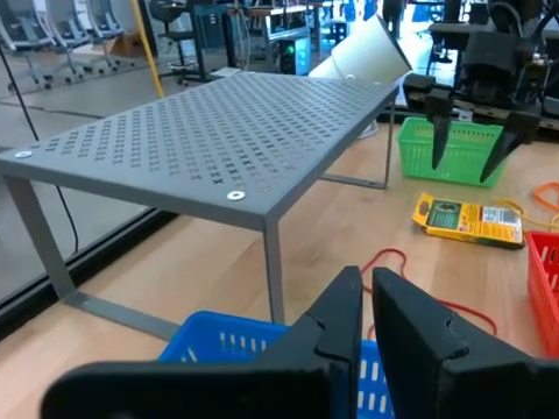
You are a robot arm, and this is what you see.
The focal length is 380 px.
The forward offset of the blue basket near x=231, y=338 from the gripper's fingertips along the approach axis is 9.7 centimeters.
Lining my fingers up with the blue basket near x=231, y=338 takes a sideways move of 7.4 centimeters left.
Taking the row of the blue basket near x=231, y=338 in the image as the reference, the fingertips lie above it.
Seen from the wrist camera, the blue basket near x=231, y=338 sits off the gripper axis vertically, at 9.8 centimeters down.
